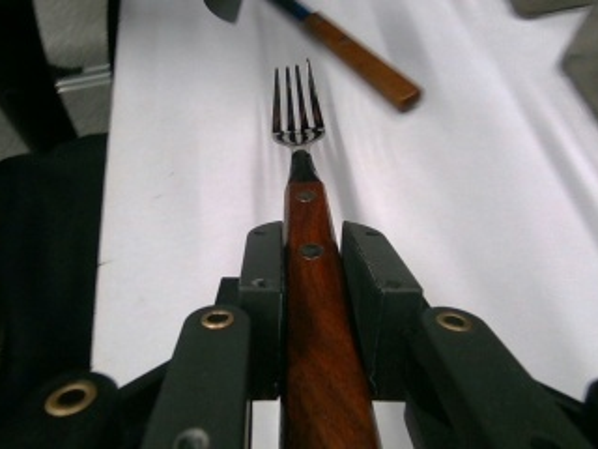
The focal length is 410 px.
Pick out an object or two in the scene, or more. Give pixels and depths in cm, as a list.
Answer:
- riveted reddish-brown handle (305, 244): 9.9 cm
- lighter brown wooden handle (365, 72): 23.7 cm

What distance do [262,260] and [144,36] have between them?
0.265 metres

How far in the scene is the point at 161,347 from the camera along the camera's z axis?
178mm

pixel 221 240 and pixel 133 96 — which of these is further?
pixel 133 96

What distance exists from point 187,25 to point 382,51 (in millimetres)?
139

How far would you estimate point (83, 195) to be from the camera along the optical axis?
0.911ft

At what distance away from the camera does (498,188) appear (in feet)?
0.672

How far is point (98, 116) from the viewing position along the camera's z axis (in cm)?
110.8

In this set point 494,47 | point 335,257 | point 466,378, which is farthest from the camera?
point 494,47

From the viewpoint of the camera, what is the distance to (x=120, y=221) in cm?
21.1

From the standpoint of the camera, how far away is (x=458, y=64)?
9.70 inches

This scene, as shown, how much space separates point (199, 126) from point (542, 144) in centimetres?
18.6

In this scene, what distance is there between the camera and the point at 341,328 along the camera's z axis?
0.260 feet

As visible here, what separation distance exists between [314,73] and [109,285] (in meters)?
0.170

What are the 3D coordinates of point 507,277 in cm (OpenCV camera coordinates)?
(9.1, 2.3, 18.4)

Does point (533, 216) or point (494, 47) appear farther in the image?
point (494, 47)

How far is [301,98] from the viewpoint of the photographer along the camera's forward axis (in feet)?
0.774

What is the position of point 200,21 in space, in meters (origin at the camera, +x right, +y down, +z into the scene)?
(-0.071, -0.146, 0.287)
